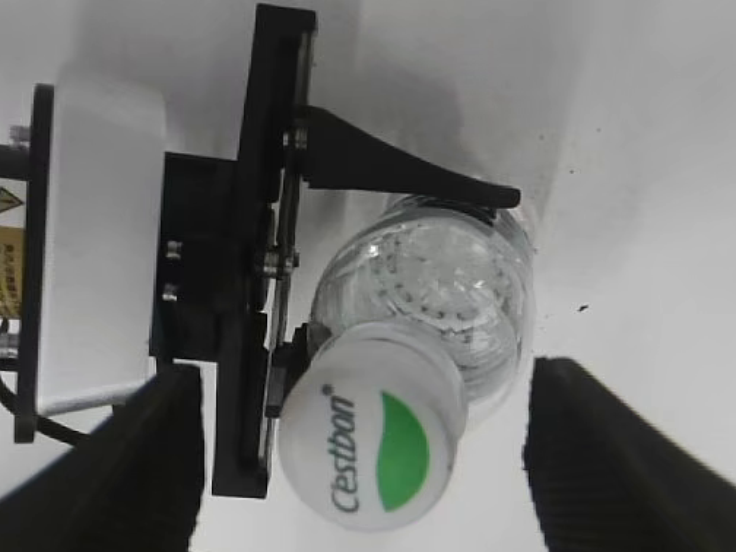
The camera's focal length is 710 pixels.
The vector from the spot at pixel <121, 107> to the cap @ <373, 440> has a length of 8.0 cm.
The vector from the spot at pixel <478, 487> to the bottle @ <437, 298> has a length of 17.1 cm.
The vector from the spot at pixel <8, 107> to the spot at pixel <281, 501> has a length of 21.4 cm.
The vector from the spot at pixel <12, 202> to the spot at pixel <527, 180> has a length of 17.7 cm.
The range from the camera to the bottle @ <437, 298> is 17.1 cm.
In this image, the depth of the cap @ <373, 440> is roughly 11.6 cm.
